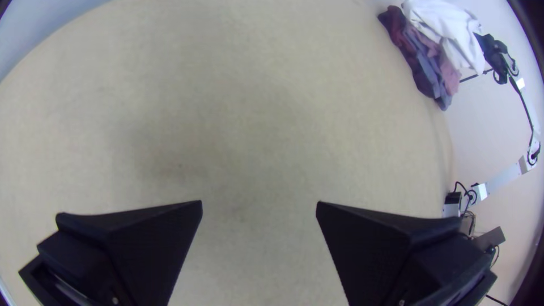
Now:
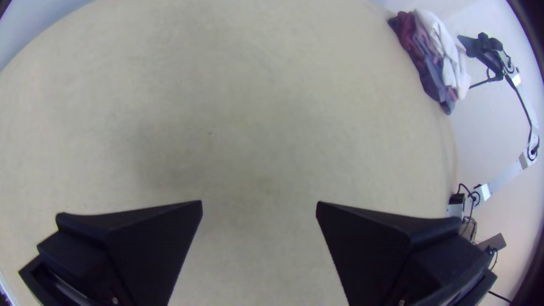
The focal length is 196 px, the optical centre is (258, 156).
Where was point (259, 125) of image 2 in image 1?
[235, 147]
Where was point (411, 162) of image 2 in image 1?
[404, 166]
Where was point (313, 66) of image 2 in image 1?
[293, 74]
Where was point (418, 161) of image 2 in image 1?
[411, 163]
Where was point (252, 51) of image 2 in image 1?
[226, 66]
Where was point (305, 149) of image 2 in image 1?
[285, 167]
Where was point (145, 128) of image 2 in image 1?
[122, 159]
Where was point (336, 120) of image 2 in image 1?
[319, 133]
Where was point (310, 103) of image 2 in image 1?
[290, 117]
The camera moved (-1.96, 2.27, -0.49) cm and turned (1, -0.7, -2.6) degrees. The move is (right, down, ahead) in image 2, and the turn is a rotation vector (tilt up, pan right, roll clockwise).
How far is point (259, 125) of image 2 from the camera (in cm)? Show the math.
Match in image 1: (235, 147)
Lens distortion: small
Without the rotation = (235, 147) rotated by (-1, 0.7, 2.6) degrees = (238, 149)
Parallax in y = 149 - 125 = 24 px
Pixels from centre = 149 - 156 = -7 px
Depth = (focal length × move down - pixels from centre × move ahead) / parallax = (196 × 2.27 - (-7) × (-0.49)) / 24 = (444.92 - 3.43) / 24 = 441.49 / 24 = 18.4 cm
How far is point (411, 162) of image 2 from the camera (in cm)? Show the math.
Match in image 1: (404, 166)
Lens distortion: too large to triangulate
Estimated depth ≈ 27.5 cm
